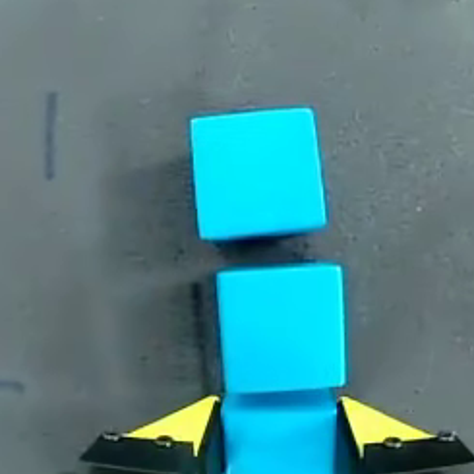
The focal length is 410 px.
<question>Depth of the blue cube at <252, 157> from the viewer, in centimeters? Leave out the unit.</question>
<answer>9.4</answer>
<question>Let me know whether the blue cube at <252, 157> exceeds 4 centimetres in width. Reply YES or NO.</question>
<answer>NO.</answer>
